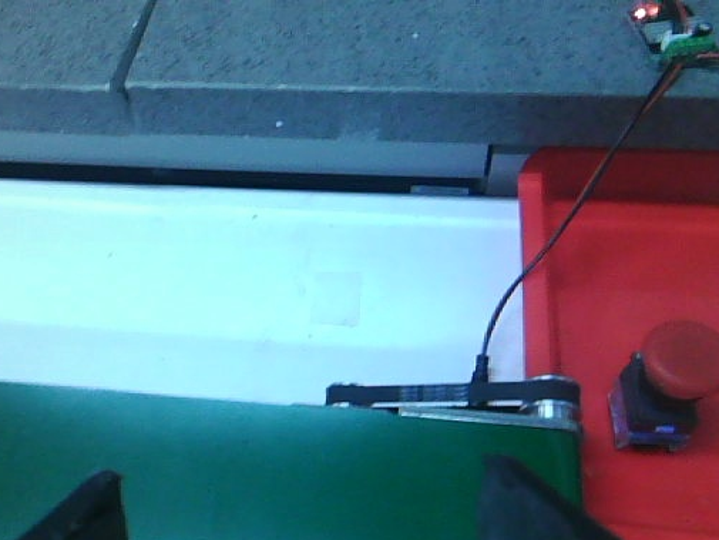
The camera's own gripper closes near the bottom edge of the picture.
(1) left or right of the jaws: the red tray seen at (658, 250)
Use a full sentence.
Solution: With respect to the fingers, the red tray seen at (658, 250) is located on the right.
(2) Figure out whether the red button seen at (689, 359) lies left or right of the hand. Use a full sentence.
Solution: Compared with the jaws, the red button seen at (689, 359) is off to the right.
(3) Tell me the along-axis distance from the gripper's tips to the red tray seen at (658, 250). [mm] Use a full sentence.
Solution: Along the gripper's pointing direction, the red tray seen at (658, 250) lies ahead of the fingertips by 324 mm.
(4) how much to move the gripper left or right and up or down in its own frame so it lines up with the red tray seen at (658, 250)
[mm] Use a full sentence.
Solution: The sideways and vertical offset from the gripper's axis to the red tray seen at (658, 250) is 216 mm to the right and 37 mm down.
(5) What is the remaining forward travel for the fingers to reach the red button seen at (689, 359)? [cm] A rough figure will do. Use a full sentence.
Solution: The gripper's remaining advance to be level with the red button seen at (689, 359) is 19 cm.
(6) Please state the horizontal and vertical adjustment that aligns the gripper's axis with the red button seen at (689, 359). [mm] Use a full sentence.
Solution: The in-plane displacement from the gripper axis to the red button seen at (689, 359) amounts to 169 mm to the right and 52 mm down.
